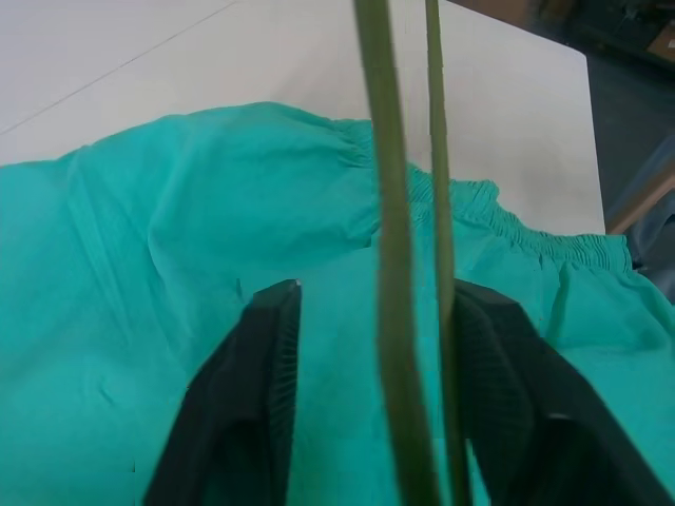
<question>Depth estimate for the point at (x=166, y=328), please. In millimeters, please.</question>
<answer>Roughly 157 millimeters from the viewpoint.</answer>
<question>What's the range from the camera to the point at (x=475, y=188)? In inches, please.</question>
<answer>The depth is 8.8 inches.</answer>
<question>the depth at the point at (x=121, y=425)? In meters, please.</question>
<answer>The depth is 0.136 meters.</answer>
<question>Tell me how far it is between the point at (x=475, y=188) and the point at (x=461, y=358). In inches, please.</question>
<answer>It's about 6.4 inches.</answer>
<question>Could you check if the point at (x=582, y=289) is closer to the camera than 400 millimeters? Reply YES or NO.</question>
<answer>YES.</answer>
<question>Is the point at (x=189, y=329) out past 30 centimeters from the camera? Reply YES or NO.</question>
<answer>NO.</answer>
